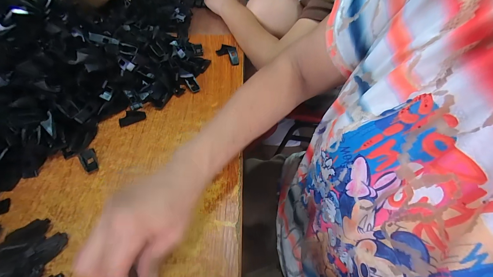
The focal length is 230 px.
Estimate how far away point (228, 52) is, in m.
0.47
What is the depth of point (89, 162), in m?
0.32
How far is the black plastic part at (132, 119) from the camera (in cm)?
36.7
